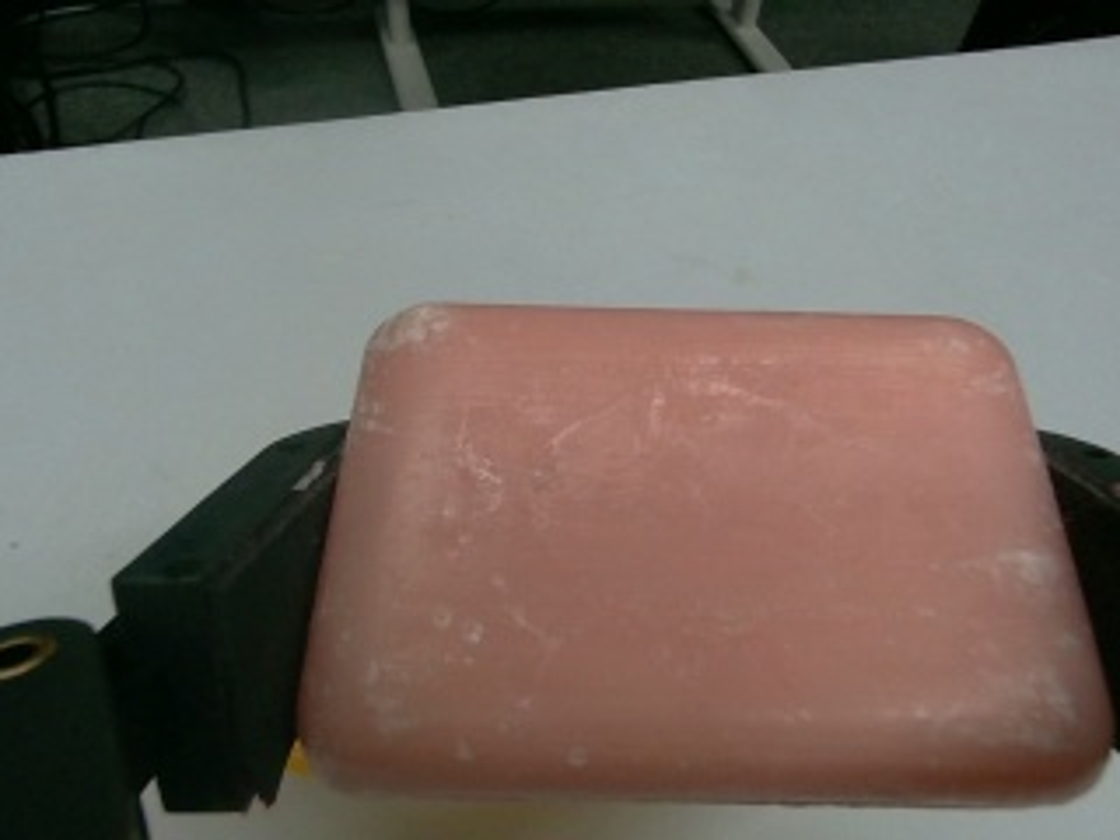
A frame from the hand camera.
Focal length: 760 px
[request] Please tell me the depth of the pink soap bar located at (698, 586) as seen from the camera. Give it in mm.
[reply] Around 72 mm.
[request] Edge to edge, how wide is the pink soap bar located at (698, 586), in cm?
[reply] 5.0 cm wide.
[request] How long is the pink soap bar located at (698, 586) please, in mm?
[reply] About 73 mm, I think.
